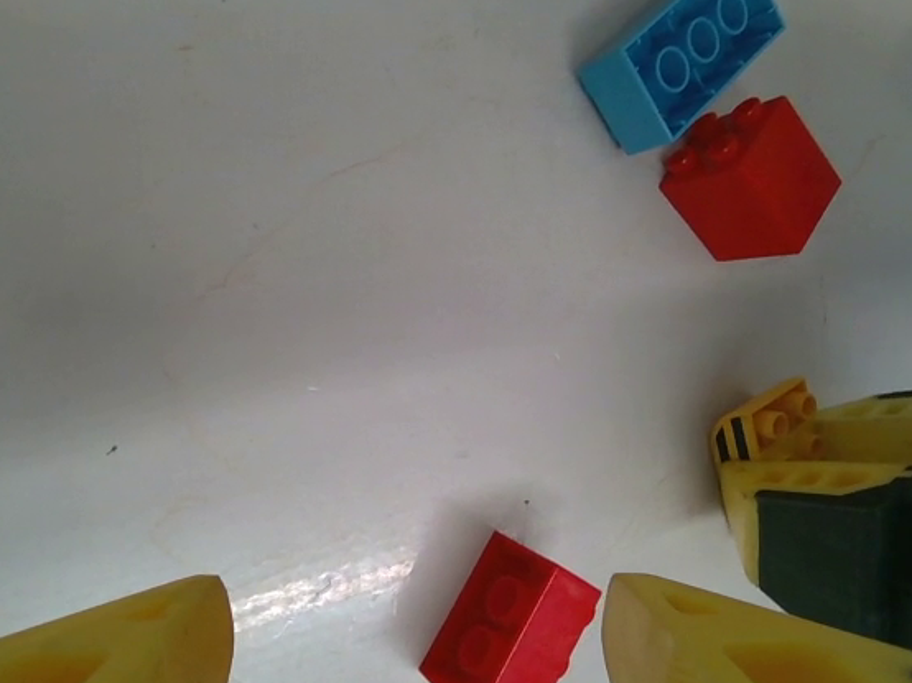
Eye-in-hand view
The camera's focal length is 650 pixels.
**Question:** Scanning the photo from top to bottom, which of the red lego at pixel (511, 639) or the blue lego at pixel (685, 56) would you reach first?
**Answer:** The blue lego.

**Question:** To move the view from the blue lego at pixel (685, 56) over to the red lego at pixel (511, 639), should the frame pan left or right?
**Answer:** Left.

**Question:** If the photo were rotated 180 degrees, which side of the red lego at pixel (511, 639) would the blue lego at pixel (685, 56) be on, right or left?
**Answer:** Left.

**Question:** Ranking the objects by how close they appear to the image's bottom edge, closest first, does the red lego at pixel (511, 639) rank above the blue lego at pixel (685, 56)?
**Answer:** Yes.

